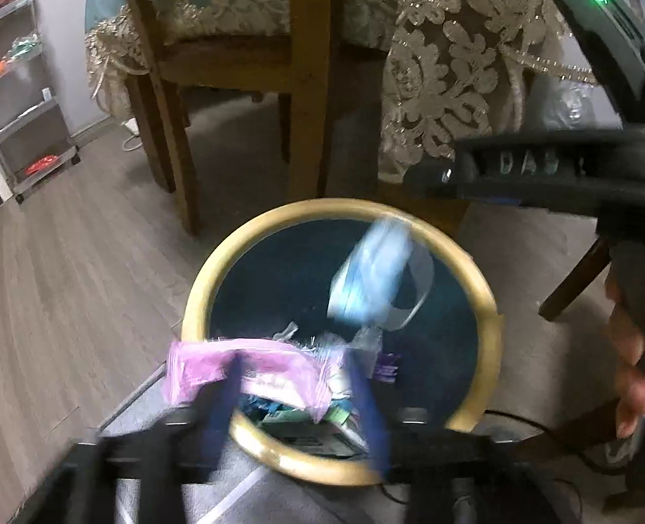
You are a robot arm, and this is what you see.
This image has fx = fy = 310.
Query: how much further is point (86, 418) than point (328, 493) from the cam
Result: 18.5 centimetres
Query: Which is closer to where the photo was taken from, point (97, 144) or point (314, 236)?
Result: Point (314, 236)
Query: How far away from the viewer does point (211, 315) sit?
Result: 22.9 centimetres
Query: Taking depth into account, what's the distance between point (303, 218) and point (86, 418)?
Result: 48.8 centimetres
